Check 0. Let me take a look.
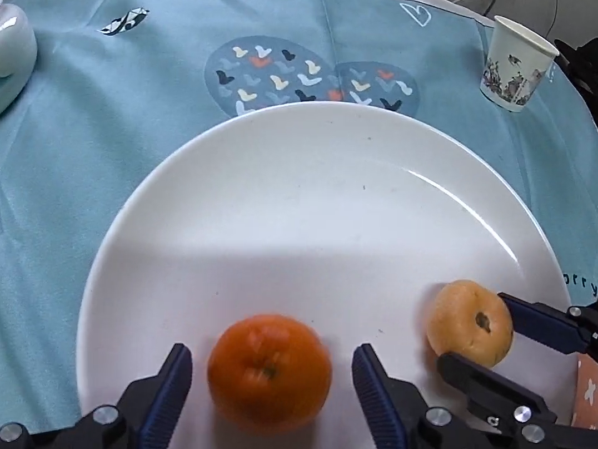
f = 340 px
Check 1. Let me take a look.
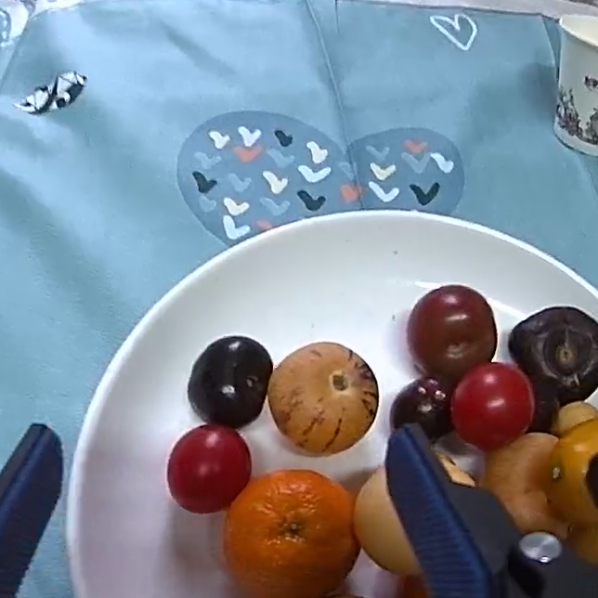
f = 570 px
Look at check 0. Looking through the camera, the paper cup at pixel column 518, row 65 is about 0.21 m away.
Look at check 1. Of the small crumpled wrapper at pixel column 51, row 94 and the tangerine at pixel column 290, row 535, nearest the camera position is the tangerine.
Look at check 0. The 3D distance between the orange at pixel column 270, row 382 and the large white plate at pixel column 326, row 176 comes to 0.11 m.
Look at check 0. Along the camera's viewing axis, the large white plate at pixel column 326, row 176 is 0.18 m out.
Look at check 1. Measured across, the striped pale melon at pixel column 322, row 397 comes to 0.04 m.
